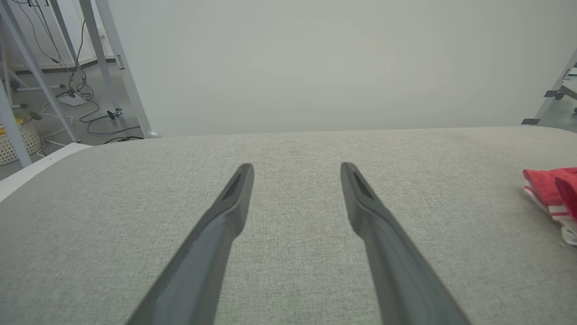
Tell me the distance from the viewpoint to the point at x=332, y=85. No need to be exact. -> Approximately 23 inches.
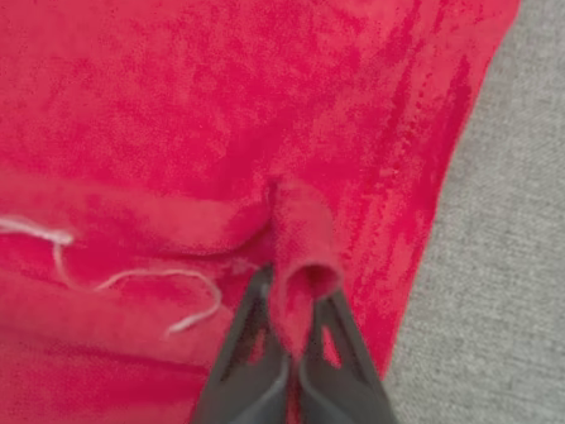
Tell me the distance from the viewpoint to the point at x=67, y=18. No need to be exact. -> Approximately 6 inches.
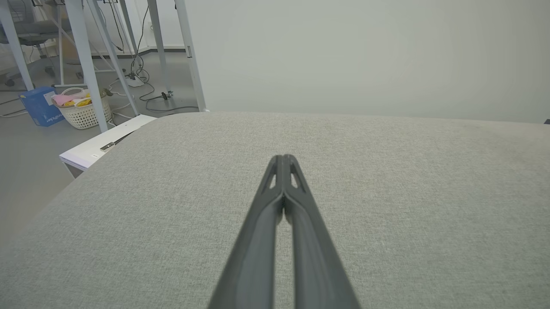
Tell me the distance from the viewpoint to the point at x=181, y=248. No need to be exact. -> Approximately 8 inches.
